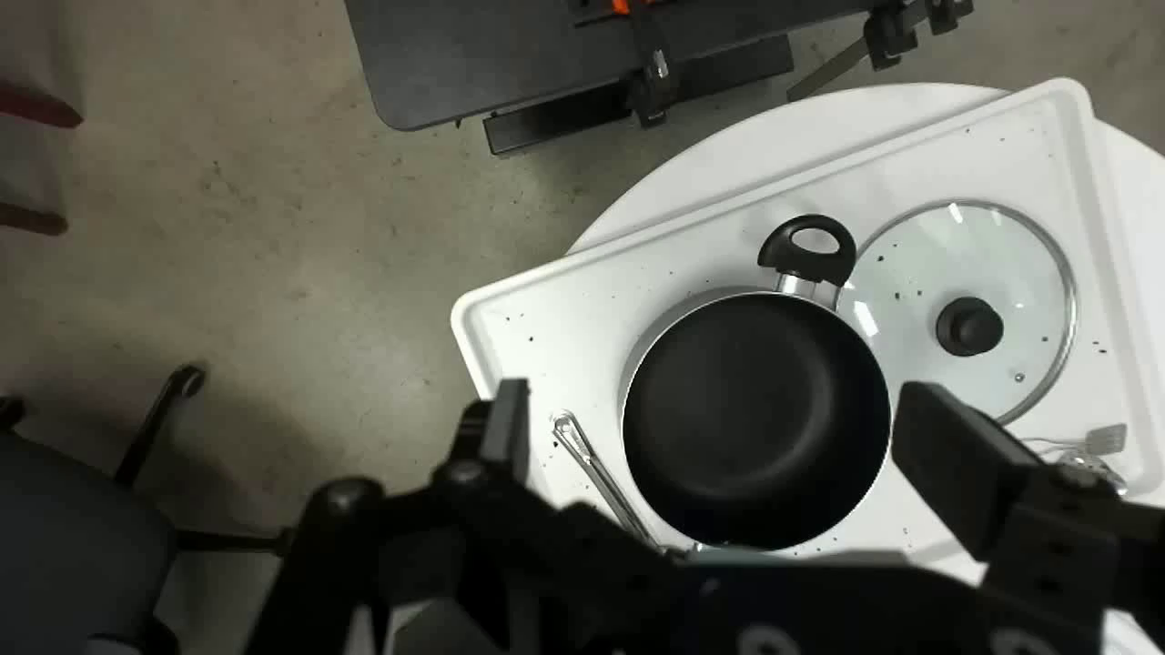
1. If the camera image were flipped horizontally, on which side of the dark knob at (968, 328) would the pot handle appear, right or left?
Right
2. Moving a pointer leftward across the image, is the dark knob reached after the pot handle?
No
